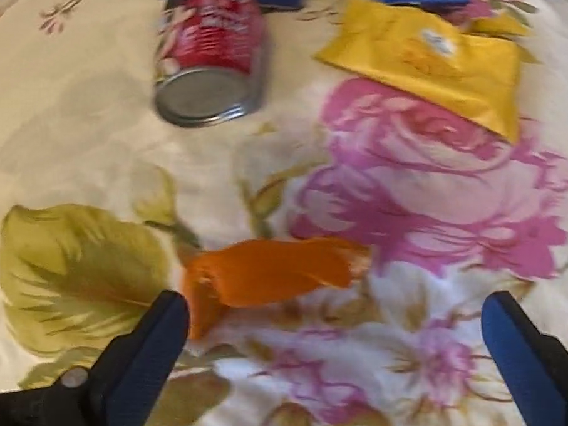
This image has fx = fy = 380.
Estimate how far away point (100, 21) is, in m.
0.21
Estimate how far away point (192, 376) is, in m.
0.14
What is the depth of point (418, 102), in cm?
21.4
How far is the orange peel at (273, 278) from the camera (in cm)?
14.5
